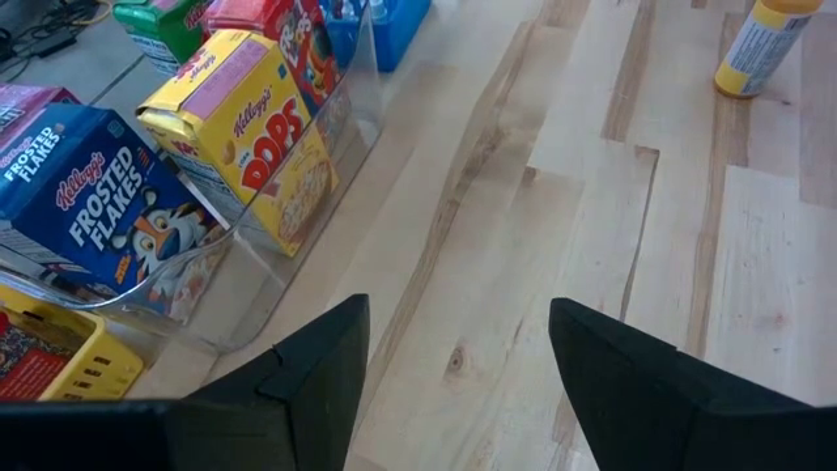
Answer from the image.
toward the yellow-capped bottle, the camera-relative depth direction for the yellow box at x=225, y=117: farther
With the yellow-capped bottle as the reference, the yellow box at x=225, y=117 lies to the left in the picture.
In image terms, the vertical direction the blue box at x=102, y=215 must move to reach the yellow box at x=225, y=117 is up.
